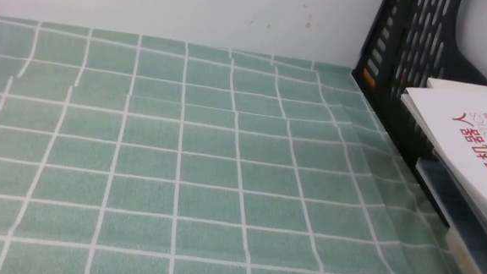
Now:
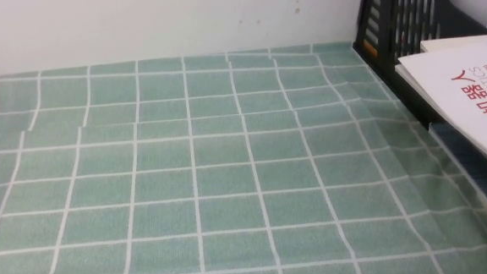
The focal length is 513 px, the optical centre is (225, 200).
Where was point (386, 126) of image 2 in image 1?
[372, 154]
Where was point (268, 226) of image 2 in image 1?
[244, 223]
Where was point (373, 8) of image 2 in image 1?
[380, 40]
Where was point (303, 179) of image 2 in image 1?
[284, 187]
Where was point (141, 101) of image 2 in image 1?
[138, 76]
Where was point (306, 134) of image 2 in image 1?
[294, 145]
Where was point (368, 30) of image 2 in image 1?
[370, 60]
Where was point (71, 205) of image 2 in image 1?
[48, 161]
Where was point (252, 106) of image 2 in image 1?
[247, 106]
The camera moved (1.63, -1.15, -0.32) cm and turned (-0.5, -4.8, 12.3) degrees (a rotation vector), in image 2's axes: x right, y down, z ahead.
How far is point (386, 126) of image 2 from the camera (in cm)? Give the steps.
Same point in image 1: (372, 154)
Lens distortion: small
Without the rotation = (372, 154) rotated by (0.5, 4.8, -12.3) degrees = (405, 112)
Parallax in x = 405 - 386 = 19 px
Pixels from centre = 405 - 225 = 180 px
Depth = (focal length × move right - pixels from centre × move ahead) / parallax = (513 × 1.63 - 180 × (-0.32)) / 19 = (836.19 - (-57.6)) / 19 = 893.79 / 19 = 47.0 cm
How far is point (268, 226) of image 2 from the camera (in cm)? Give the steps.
Same point in image 1: (244, 223)
Lens distortion: small
Without the rotation = (244, 223) rotated by (0.5, 4.8, -12.3) degrees = (291, 209)
Parallax in x = 291 - 268 = 23 px
Pixels from centre = 291 - 225 = 66 px
Depth = (focal length × move right - pixels from centre × move ahead) / parallax = (513 × 1.63 - 66 × (-0.32)) / 23 = (836.19 - (-21.12)) / 23 = 857.31 / 23 = 37.3 cm
